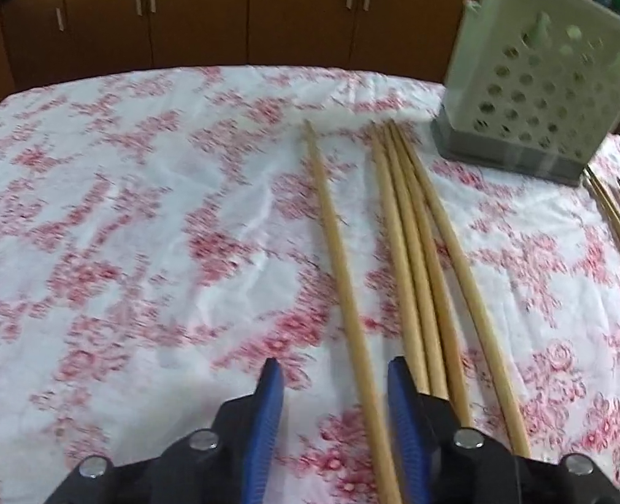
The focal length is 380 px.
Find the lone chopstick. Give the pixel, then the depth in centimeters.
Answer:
(345,289), 16.4 centimeters

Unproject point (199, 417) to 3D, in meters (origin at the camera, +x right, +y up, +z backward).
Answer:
(-0.042, -0.060, -0.126)

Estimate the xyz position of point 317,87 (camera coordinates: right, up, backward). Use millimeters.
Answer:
(5, 140, -301)

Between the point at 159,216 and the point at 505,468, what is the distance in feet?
0.622

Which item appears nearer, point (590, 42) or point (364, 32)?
point (590, 42)

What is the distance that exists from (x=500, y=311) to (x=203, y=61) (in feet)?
4.678

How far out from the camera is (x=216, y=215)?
19.4 centimetres

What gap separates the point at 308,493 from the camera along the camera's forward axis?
110mm

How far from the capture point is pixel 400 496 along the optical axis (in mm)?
108

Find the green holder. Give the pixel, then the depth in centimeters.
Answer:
(541, 80), 18.7 centimeters

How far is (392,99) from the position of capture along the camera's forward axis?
0.978ft

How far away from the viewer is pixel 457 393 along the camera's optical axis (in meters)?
0.133

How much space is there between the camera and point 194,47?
1.220 m

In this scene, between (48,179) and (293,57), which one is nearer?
(48,179)

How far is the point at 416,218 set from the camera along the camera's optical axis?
0.199 meters

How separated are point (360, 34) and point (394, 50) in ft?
0.457

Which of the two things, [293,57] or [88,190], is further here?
[293,57]

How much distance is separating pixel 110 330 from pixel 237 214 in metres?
0.087

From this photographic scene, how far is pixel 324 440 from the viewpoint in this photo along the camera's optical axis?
12.3cm
